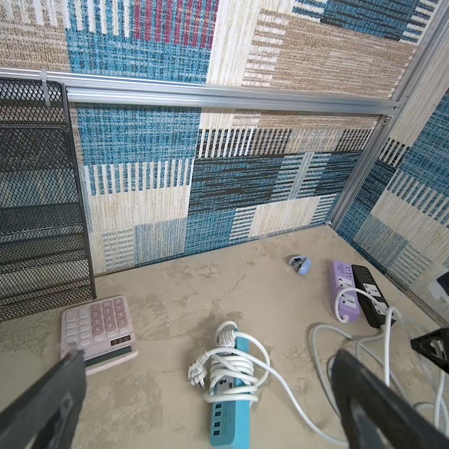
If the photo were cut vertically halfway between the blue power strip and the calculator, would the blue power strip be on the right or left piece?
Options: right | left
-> right
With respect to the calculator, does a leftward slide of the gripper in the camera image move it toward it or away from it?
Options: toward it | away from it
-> toward it
